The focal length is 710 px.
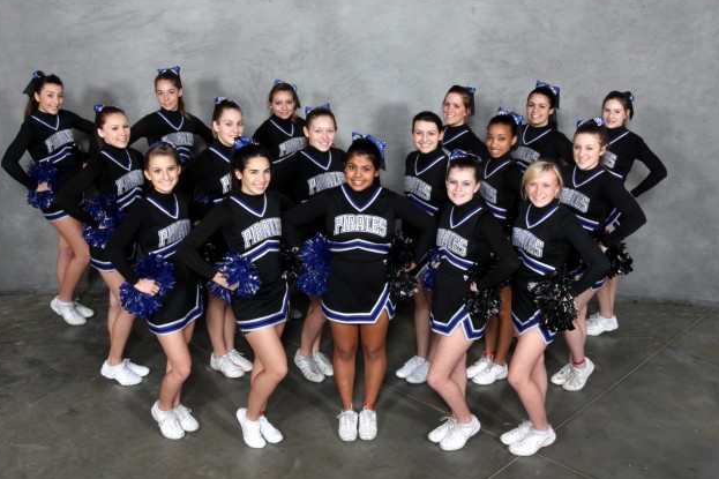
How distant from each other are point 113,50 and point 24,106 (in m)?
0.79

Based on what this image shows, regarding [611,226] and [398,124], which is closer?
[611,226]

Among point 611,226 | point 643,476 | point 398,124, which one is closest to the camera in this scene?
point 643,476

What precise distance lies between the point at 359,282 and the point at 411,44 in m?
2.41

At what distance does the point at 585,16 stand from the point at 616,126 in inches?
38.3

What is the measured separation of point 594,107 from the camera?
16.9ft

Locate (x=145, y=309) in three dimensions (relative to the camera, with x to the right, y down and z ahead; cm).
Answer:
(-102, 34, 340)

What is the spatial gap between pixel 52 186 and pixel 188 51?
1409 millimetres

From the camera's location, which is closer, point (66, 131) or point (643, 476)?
point (643, 476)

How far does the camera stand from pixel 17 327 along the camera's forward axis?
4.93 m

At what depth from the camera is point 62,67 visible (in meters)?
5.20

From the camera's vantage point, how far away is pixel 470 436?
3.64 metres

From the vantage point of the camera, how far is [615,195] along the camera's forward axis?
3.81 meters

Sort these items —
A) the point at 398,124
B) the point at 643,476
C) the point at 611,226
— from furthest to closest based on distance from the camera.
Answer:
1. the point at 398,124
2. the point at 611,226
3. the point at 643,476

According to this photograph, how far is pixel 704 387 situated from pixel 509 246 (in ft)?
5.87

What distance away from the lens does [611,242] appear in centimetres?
392

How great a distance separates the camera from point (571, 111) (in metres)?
5.16

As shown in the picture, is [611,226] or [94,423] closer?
[94,423]

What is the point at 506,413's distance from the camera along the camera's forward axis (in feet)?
12.7

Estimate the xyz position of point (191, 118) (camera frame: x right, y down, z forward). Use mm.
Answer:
(-1151, -828, 4860)

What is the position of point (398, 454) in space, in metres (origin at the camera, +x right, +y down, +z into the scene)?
(0.19, 1.06, 3.52)

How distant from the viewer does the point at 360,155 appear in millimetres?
3387

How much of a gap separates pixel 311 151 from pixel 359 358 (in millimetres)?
1372
